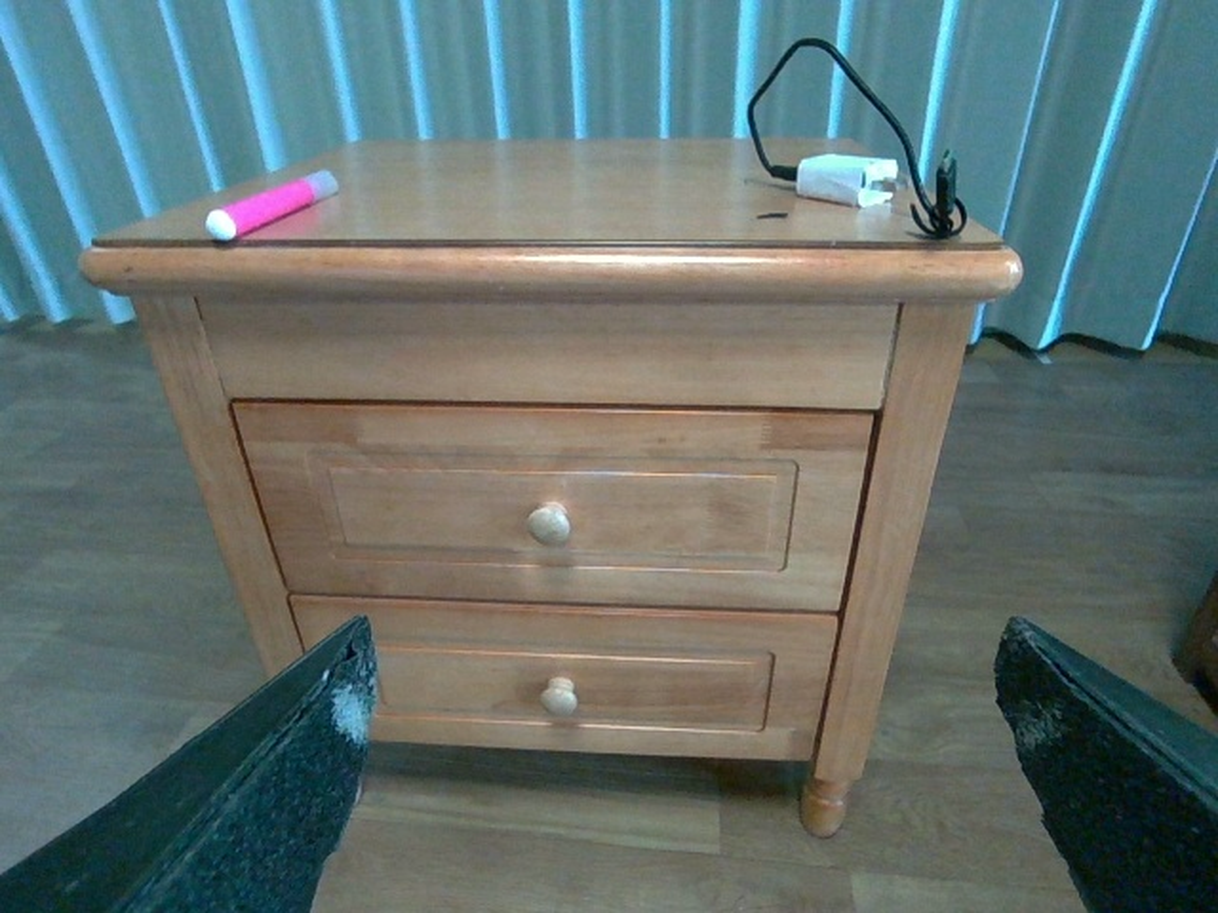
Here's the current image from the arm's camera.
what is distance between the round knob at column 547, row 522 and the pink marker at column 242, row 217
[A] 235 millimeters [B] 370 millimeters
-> [A]
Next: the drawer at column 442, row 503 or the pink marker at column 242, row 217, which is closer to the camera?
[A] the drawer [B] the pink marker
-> [B]
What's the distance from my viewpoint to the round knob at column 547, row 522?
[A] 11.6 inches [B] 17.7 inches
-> [B]
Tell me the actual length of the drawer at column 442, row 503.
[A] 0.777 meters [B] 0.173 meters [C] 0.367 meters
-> [C]
